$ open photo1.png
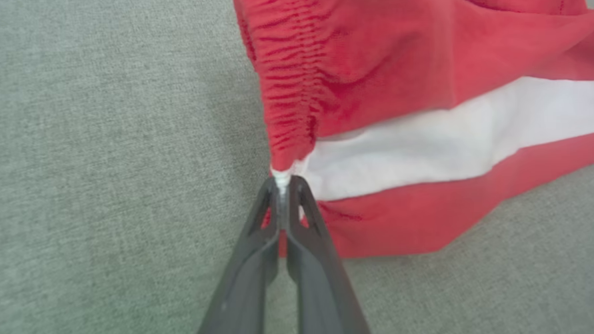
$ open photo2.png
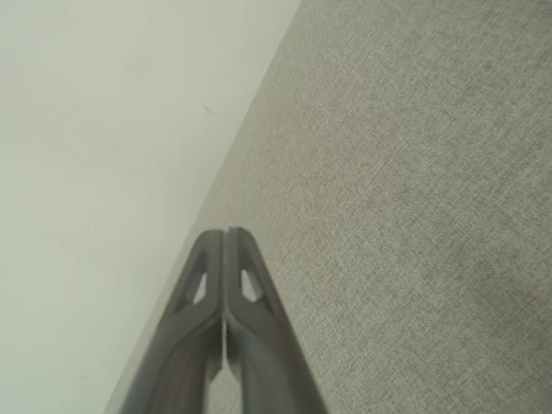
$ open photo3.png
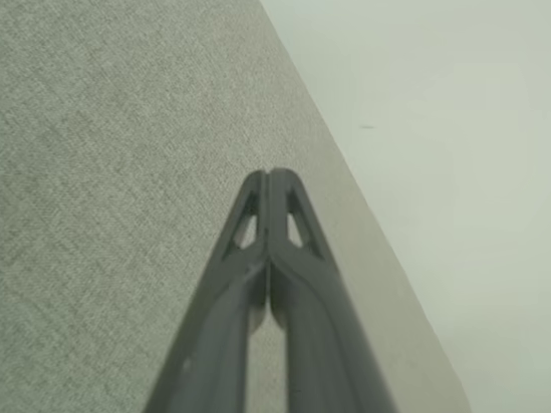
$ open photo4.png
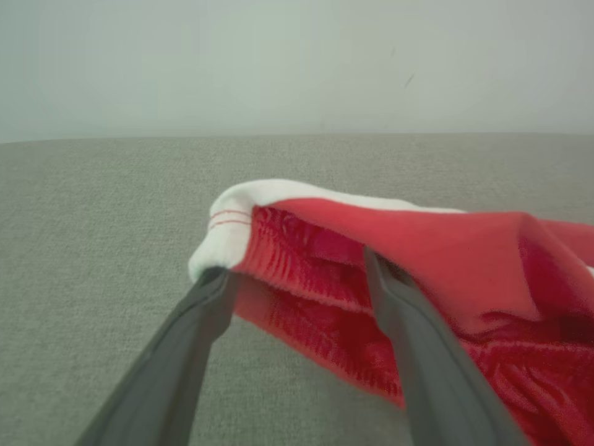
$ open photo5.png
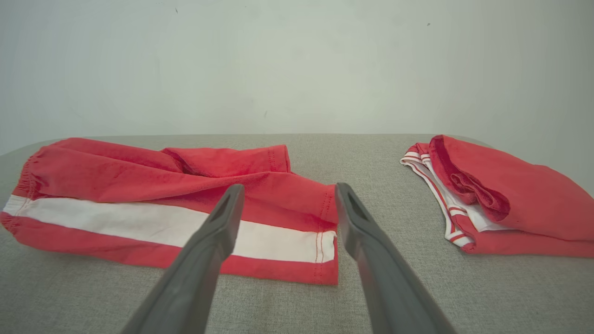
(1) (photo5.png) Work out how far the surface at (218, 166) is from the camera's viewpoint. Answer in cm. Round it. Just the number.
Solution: 25
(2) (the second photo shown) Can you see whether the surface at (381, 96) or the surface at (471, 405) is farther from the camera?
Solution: surface at (381, 96)
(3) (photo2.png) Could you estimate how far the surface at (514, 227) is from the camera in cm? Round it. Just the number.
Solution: 17
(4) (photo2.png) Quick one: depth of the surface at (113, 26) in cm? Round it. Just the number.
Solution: 46
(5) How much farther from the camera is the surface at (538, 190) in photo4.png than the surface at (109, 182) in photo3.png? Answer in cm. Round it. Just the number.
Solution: 5
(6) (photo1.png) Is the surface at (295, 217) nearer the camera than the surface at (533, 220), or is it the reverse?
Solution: surface at (295, 217)
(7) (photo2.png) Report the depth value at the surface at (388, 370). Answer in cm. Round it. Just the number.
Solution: 19
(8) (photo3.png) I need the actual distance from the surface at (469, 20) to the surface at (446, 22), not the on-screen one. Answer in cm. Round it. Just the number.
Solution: 3
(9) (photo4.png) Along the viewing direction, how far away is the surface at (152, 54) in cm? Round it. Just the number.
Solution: 39
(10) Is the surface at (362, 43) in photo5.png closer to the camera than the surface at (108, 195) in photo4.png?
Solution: Nope
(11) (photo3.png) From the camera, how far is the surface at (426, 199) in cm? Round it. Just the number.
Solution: 72
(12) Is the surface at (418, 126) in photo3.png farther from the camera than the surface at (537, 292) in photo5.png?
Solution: Yep
